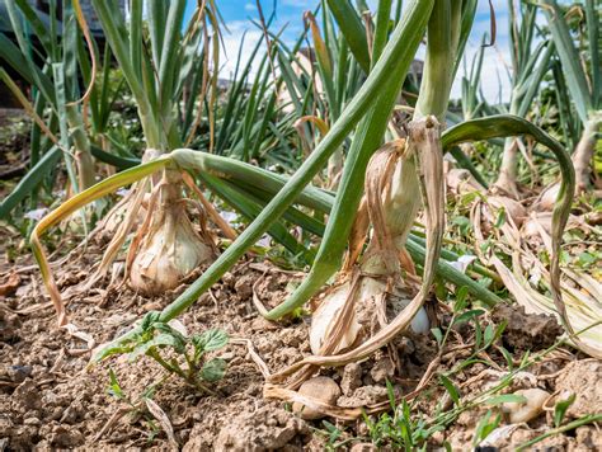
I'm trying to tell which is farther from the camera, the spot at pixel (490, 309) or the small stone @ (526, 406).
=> the spot at pixel (490, 309)
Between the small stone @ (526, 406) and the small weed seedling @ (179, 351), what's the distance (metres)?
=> 0.204 metres
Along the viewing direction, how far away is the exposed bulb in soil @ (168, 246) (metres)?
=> 0.794 metres
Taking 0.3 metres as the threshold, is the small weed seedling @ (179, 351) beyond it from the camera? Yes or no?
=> yes
